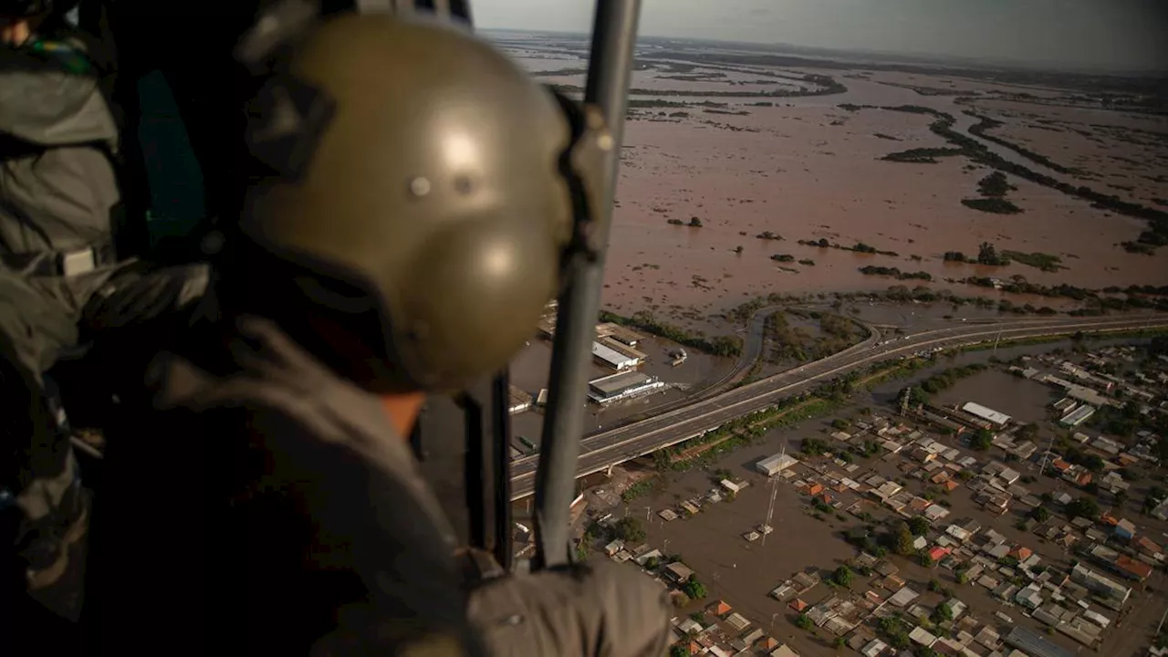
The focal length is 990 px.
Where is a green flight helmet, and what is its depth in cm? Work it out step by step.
Pixel: (426, 190)
Endpoints: (359, 15), (493, 369)
Span in pixels = √((493 − 359)² + (369 − 15)²) = 379 px
True span ≈ 28.0 cm
Depth = focal length × true span / span in pixels = 990 × 28.0 / 379 = 73.1 cm
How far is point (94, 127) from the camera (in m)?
0.847
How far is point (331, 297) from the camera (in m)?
0.732
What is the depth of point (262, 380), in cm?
72.9
